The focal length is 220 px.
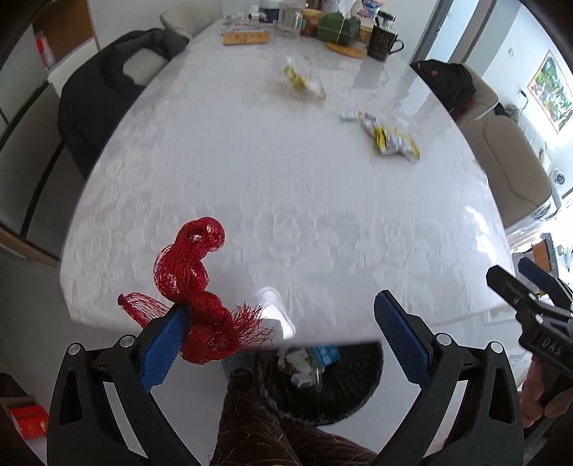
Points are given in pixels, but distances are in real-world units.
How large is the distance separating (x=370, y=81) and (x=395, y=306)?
55.6 cm

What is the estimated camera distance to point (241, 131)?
0.29 meters

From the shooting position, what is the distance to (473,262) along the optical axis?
0.26m

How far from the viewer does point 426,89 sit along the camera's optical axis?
47.9 cm

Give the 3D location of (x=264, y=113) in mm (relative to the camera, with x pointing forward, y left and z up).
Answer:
(315, 32, 198)

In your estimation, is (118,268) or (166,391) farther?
(166,391)

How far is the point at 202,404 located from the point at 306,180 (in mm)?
997

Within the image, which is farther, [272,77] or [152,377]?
[272,77]

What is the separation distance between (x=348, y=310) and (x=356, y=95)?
0.41 m

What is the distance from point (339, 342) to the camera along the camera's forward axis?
0.663ft

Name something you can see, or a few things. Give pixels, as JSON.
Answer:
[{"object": "red net", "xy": [201, 305]}]

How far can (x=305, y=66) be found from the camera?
0.31 meters

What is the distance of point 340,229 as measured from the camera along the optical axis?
24.9 centimetres

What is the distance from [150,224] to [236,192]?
0.11 metres

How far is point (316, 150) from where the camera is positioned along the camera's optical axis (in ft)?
0.96

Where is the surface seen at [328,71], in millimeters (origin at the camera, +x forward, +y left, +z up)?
(408, -105, 388)

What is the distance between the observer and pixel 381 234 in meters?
0.25

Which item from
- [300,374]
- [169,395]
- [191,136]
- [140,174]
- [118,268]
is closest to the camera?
[118,268]
